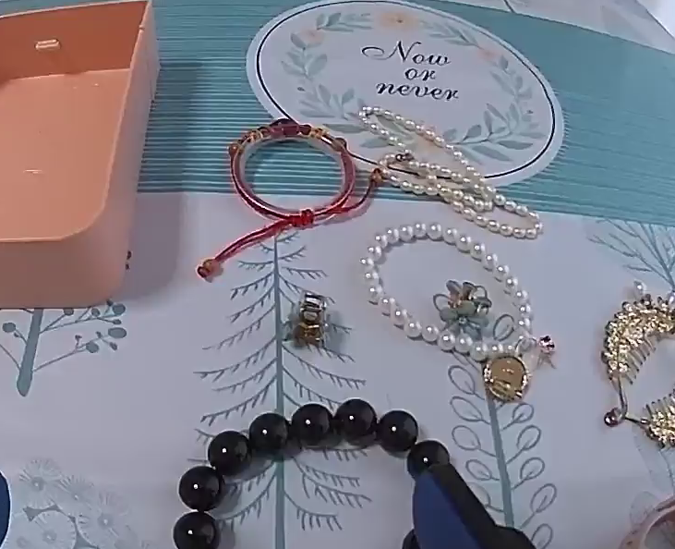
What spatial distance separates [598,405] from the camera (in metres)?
0.226

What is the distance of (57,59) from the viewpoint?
295 millimetres

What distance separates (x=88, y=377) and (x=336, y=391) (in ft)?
0.315

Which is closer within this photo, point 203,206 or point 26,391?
point 26,391

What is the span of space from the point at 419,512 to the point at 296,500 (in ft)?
0.268

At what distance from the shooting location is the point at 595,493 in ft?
0.665

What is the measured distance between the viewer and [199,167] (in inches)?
10.75

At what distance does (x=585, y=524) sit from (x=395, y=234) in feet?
0.490

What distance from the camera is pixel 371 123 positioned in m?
0.305

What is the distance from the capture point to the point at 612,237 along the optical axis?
28.9 cm

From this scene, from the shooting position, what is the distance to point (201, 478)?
0.569 ft

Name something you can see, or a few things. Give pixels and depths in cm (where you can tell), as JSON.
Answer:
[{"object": "empty box", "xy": [4, 271], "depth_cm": 19.0}, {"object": "black bead bracelet", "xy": [306, 516]}]

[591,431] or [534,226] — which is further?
[534,226]

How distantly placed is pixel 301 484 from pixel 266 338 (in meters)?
0.061

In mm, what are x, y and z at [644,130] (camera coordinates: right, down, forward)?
(228, -104, 362)

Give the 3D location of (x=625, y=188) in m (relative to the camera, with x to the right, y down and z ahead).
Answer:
(0.181, -0.054, 0.317)

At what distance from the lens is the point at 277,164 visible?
0.282 meters

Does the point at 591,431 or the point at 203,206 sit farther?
the point at 203,206
